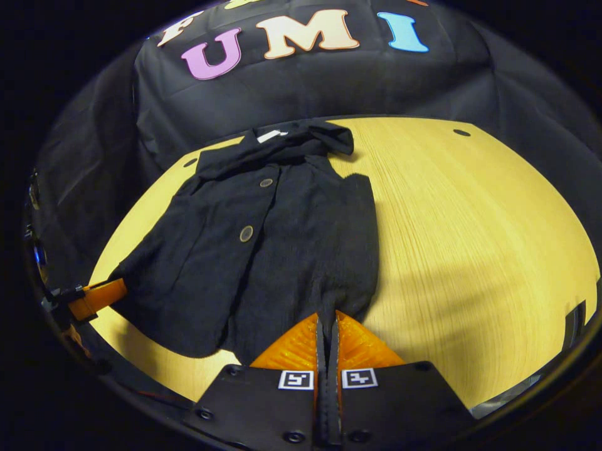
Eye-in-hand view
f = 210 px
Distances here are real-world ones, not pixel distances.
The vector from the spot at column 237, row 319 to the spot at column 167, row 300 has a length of 10.6 cm.
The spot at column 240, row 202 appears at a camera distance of 29.0 cm.
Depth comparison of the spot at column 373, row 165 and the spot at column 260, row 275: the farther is the spot at column 373, row 165.
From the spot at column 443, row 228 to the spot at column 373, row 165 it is 17.4 cm.
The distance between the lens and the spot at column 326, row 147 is 33.6 cm.
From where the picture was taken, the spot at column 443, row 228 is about 19.5 cm away.
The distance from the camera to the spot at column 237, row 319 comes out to 17.3 cm.
